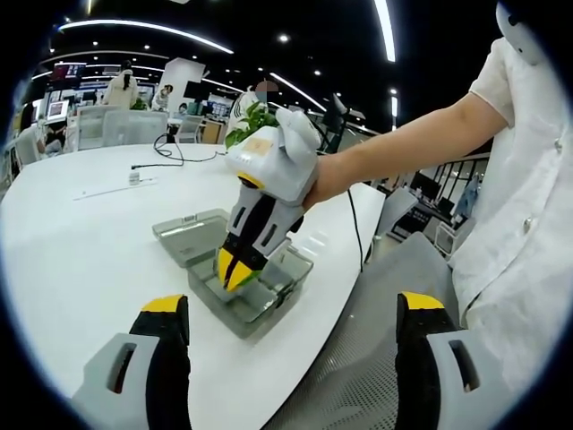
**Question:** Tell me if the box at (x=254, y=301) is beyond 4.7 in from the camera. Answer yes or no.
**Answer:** Yes

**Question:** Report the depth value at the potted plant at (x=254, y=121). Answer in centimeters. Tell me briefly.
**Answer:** In camera coordinates, the potted plant at (x=254, y=121) has a depth of 70.8 cm.

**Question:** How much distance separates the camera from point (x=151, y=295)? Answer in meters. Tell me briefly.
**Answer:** The distance between the lens and point (x=151, y=295) is 0.187 m.

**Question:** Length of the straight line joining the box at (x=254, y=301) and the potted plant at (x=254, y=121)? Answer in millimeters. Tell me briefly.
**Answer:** The estimated distance from the potted plant at (x=254, y=121) to the box at (x=254, y=301) is 694 mm.

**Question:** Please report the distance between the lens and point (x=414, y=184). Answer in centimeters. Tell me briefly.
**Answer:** The distance between the lens and point (x=414, y=184) is 284.6 cm.

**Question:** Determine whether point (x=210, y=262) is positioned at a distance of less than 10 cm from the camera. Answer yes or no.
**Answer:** No

